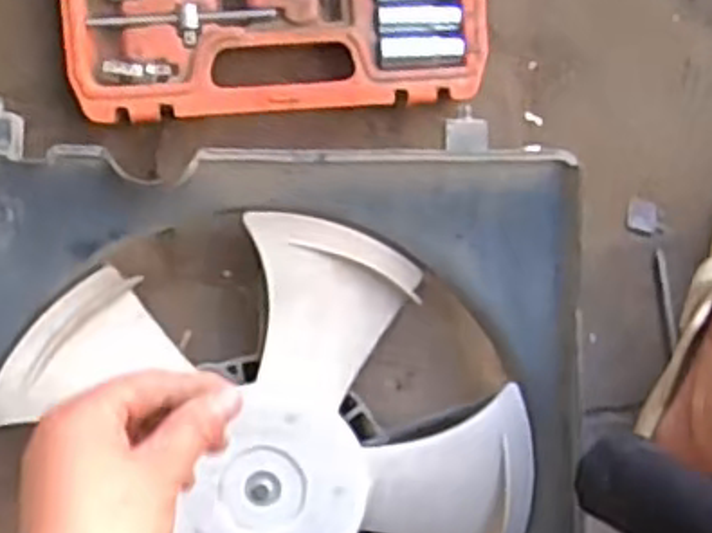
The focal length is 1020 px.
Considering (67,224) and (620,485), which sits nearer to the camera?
(620,485)

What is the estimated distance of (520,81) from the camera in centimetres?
66.2

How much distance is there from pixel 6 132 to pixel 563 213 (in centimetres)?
31.0

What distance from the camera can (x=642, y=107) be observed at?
0.658 metres

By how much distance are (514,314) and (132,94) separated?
10.27 inches

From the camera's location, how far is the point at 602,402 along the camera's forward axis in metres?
0.656

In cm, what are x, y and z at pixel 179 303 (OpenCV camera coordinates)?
(-10.8, 2.3, 64.4)

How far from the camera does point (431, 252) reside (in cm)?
60.5

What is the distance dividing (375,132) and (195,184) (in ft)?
0.423

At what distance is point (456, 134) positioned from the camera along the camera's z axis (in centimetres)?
58.4

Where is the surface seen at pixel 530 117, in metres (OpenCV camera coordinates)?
(0.114, -0.097, 0.661)

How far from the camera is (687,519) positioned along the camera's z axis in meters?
0.393

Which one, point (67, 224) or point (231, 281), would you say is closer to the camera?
point (67, 224)

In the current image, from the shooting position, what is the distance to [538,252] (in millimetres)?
586

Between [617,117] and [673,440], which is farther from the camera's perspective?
[617,117]

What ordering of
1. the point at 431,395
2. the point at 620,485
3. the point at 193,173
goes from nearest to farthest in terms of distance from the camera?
the point at 620,485 → the point at 193,173 → the point at 431,395

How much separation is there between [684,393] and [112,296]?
33.8 centimetres

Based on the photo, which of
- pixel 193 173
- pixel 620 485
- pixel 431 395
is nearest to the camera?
pixel 620 485

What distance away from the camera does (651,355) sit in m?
0.651

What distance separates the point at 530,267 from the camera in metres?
0.588

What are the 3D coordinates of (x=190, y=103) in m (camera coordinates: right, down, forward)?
(-0.097, -0.097, 0.624)

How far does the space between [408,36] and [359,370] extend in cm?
20.5

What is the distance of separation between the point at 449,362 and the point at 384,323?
5.4cm
